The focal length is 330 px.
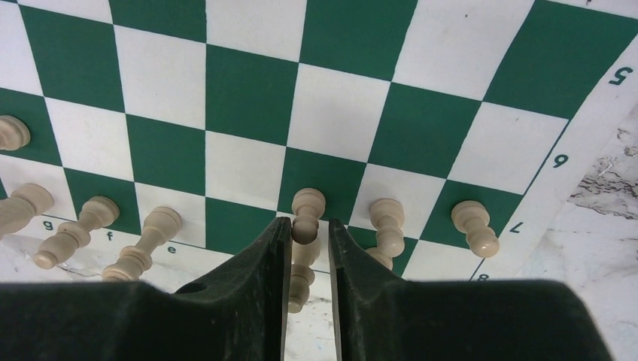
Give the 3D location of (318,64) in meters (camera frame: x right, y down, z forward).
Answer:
(-0.001, -0.046, 0.126)

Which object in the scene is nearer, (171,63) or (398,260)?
(171,63)

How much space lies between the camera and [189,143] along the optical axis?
0.150m

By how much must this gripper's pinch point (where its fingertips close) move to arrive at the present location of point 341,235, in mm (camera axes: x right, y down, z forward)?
(12, 0, -34)

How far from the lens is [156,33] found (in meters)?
0.126

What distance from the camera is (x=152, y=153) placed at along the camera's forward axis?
15.5cm

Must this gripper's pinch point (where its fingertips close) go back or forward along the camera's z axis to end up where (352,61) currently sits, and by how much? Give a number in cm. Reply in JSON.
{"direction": "back", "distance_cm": 2.5}

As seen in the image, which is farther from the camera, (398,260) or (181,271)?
(181,271)

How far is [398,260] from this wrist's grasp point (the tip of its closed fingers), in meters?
0.059

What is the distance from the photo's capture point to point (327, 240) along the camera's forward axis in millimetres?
173

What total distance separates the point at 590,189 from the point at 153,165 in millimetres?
204

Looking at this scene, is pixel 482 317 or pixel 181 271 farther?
pixel 181 271

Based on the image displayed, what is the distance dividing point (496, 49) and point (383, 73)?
0.135ft

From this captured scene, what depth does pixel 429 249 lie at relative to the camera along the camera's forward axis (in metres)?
0.170

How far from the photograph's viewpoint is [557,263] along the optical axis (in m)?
0.169

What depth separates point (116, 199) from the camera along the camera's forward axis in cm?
17.2

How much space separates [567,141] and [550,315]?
13.2cm

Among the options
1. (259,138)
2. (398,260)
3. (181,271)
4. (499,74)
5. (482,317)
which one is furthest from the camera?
(181,271)

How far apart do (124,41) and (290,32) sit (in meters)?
0.067

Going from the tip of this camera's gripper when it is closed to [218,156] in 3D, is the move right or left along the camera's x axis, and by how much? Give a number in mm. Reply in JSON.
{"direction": "left", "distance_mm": 42}

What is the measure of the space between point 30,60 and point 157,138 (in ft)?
0.190

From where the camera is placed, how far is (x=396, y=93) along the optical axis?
13.0 centimetres

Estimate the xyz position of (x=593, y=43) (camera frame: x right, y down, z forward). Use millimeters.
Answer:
(96, -49, 114)

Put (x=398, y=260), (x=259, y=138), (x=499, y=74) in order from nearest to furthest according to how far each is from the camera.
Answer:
(x=499, y=74) < (x=259, y=138) < (x=398, y=260)

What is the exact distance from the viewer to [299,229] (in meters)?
0.138

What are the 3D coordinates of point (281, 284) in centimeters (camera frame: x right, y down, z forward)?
(-1.4, 3.5, 11.1)

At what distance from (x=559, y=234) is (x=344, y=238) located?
119 mm
